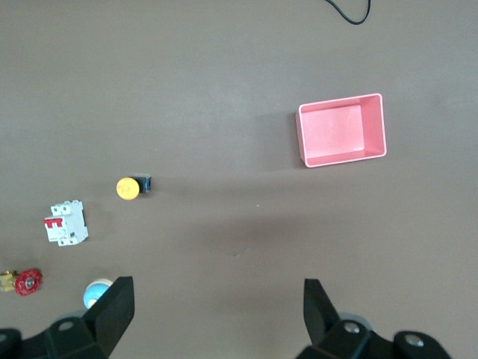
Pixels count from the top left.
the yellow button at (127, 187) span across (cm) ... 3.9
